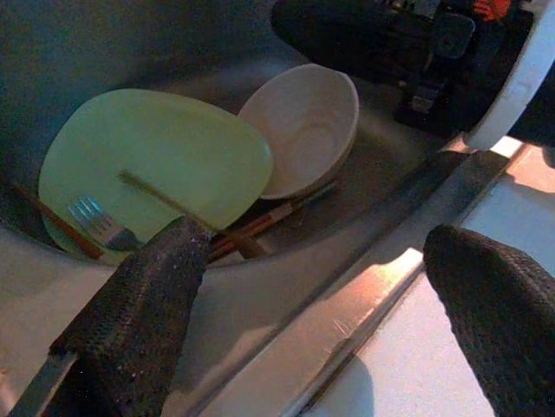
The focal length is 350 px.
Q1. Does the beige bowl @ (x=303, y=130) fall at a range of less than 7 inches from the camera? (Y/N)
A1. N

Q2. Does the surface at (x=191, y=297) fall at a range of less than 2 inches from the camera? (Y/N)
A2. N

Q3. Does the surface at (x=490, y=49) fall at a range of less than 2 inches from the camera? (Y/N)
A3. N

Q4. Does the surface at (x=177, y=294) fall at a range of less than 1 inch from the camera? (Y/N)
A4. N

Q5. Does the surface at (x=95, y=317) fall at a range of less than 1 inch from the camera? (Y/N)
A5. N

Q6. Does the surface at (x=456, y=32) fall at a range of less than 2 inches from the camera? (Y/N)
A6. N

